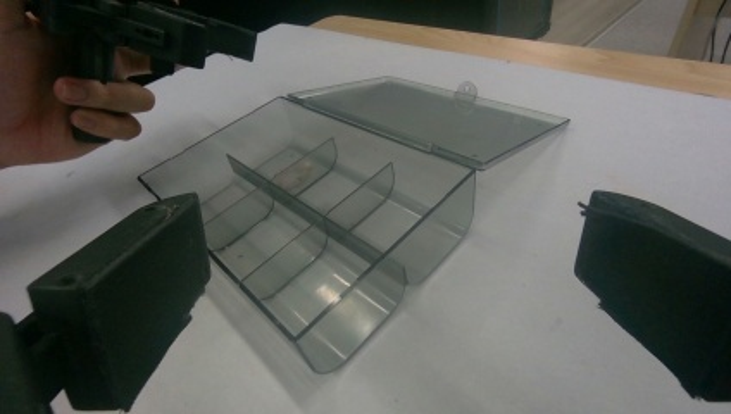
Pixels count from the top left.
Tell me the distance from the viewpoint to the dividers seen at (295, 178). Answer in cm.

About 27.2 centimetres

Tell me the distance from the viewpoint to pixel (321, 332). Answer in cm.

About 15.0 centimetres

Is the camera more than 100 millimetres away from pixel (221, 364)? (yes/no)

Yes

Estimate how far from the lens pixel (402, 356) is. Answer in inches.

About 6.9 inches

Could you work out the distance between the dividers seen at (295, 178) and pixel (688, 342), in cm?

About 23.9 centimetres

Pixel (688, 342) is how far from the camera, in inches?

About 2.4 inches

